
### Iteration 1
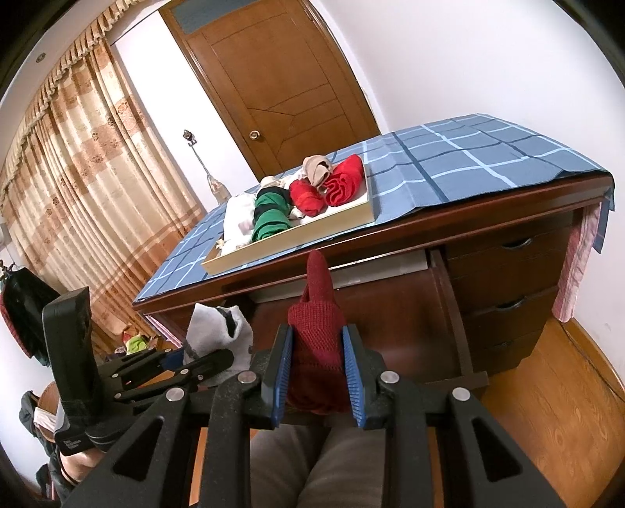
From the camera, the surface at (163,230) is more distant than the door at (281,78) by 29.1 cm.

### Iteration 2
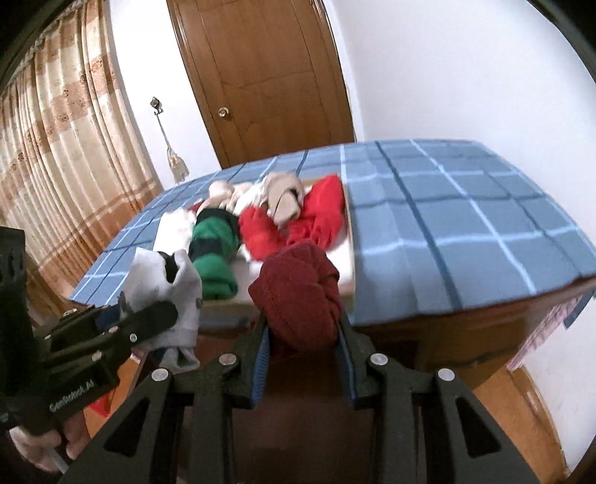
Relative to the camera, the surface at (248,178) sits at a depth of 55.9 cm.
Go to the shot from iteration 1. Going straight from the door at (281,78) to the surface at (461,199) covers 147.5 cm.
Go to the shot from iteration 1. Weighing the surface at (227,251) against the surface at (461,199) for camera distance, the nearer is the surface at (461,199).
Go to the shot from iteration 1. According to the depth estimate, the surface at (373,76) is 109.6 cm from the camera.
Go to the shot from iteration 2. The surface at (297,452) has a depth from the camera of 22.1 cm.
